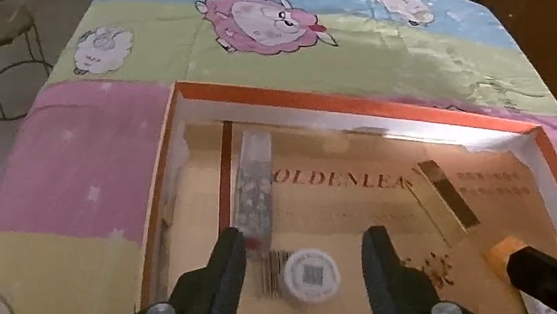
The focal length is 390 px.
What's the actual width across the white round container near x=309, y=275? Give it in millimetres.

29 millimetres

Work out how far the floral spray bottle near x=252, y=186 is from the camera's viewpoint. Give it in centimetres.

20.3 centimetres

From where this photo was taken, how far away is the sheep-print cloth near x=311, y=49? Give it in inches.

13.7 inches

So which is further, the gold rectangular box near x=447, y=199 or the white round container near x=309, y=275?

the gold rectangular box

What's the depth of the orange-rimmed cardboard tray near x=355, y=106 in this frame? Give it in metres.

0.263 metres

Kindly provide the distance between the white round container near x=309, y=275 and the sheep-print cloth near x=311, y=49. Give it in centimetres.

22.1 centimetres

